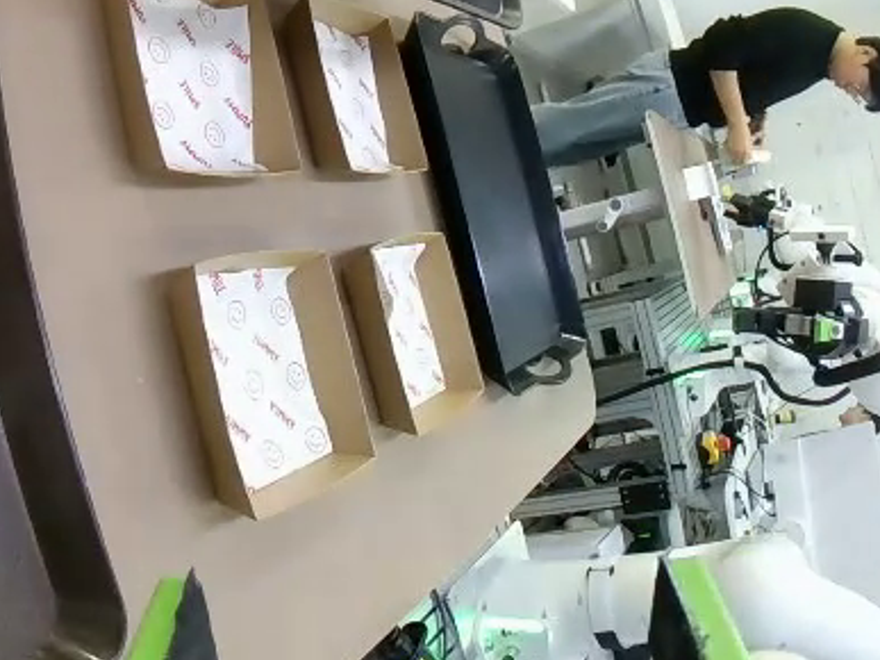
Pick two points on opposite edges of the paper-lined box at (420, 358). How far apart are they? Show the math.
Actual size ≈ 15.3 cm
Endpoints: (390, 239), (438, 427)
Apparent size = √((438 − 390)² + (427 − 239)²) = 194 px
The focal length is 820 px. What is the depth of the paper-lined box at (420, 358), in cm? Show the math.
Distance from the camera = focal length × actual size / apparent size = 820 × 15.3 / 194 = 64.7 cm
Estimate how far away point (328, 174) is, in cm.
61.4
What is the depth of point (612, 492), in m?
2.47
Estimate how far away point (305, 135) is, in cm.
60.0
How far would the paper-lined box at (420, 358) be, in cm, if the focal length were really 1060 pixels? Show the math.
Distance from the camera = focal length × actual size / apparent size = 1060 × 15.3 / 194 = 83.6 cm
